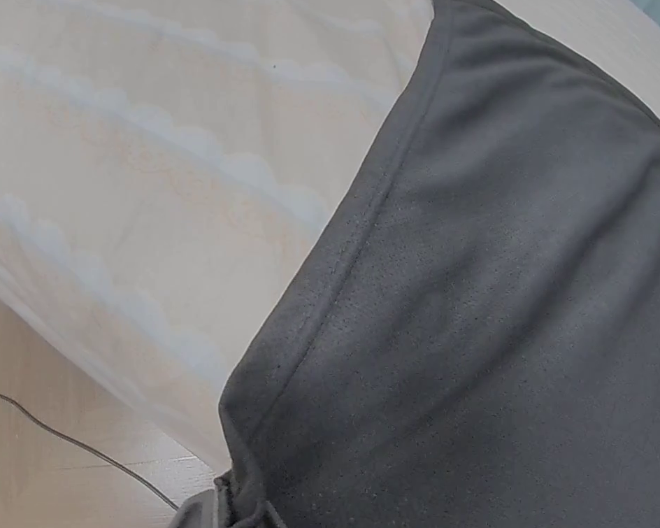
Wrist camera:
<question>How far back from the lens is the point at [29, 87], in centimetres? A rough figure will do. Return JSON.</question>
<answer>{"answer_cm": 15}</answer>
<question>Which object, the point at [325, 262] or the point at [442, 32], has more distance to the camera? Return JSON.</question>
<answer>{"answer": "point at [442, 32]"}</answer>
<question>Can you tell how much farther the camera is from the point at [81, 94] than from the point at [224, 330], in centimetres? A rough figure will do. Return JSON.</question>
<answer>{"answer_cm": 3}</answer>
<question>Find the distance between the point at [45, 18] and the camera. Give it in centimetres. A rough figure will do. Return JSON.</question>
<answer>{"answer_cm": 18}</answer>
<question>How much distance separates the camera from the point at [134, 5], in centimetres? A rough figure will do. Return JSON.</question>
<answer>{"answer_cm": 20}</answer>
